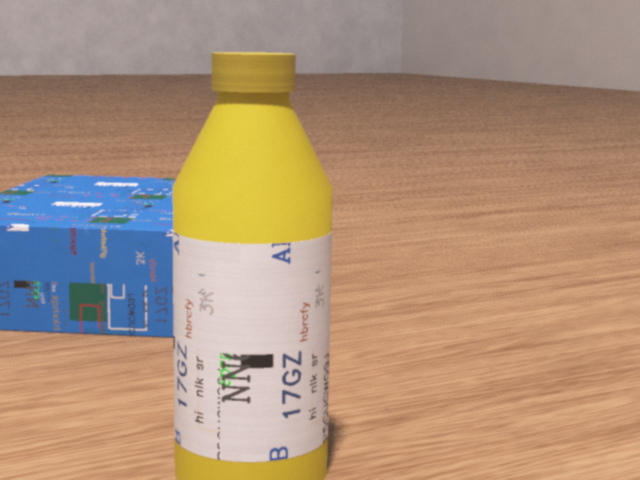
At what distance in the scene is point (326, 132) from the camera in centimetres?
179.2

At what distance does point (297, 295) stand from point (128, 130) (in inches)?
56.09

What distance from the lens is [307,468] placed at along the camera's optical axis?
40.3 centimetres

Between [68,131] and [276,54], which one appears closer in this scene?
[276,54]

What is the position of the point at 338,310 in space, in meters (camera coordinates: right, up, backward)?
(0.011, -0.042, -0.664)

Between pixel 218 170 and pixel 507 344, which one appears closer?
pixel 218 170

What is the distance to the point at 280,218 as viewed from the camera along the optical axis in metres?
0.38

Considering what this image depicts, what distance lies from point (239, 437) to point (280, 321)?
44 millimetres

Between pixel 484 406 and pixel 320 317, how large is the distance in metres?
0.14

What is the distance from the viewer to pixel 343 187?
1.18 metres

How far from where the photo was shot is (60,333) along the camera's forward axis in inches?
23.79

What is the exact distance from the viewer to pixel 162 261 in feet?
1.94

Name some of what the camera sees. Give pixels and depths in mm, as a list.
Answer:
- box [87, 256]: 595 mm

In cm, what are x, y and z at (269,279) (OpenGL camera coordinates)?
(-1.7, -1.4, -38.0)

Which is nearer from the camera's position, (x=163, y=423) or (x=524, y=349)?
(x=163, y=423)

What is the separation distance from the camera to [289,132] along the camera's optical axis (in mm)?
387

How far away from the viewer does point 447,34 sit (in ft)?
13.17

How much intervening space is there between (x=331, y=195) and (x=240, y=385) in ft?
0.25
